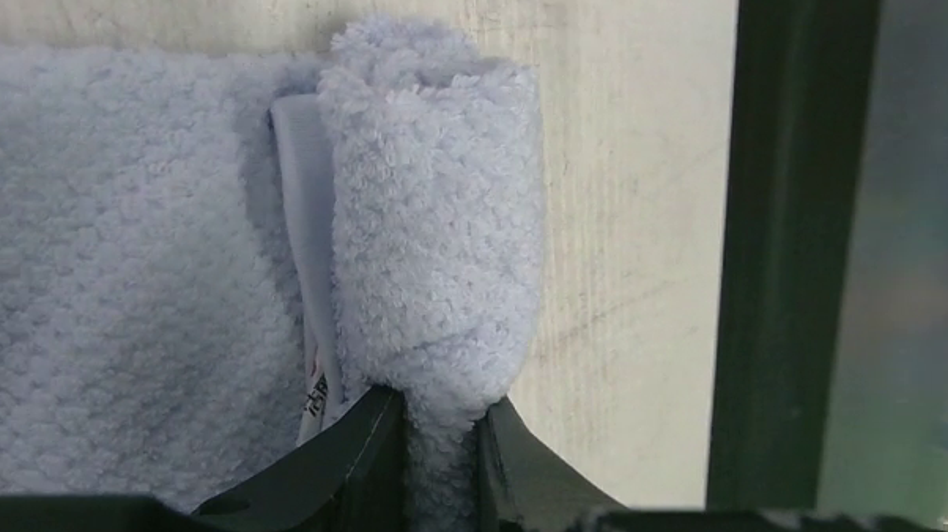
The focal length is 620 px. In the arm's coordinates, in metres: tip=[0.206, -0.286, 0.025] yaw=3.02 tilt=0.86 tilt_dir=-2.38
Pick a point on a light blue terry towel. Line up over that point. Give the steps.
Light blue terry towel: pixel (137, 229)
Going straight down, the gripper lands at: (403, 373)
Offset right in the picture ≈ -0.060 m
Offset up in the picture ≈ 0.042 m
Picture right, in the arm's axes = (cos(yaw), sin(yaw)) = (cos(3.02), sin(3.02)) = (-0.993, 0.121)
Picture up, in the arm's axes = (-sin(yaw), cos(yaw)) = (-0.121, -0.993)
Move = offset right × picture right + offset up × picture up = -0.060 × (-0.993, 0.121) + 0.042 × (-0.121, -0.993) = (0.054, -0.049) m
Target = tip + move = (0.206, -0.286) + (0.054, -0.049) = (0.260, -0.335) m
Distance to move = √(0.054² + (-0.049)²) = 0.073 m
Lined up before the move (within 0.02 m)? 0.073 ≥ 0.02, so no
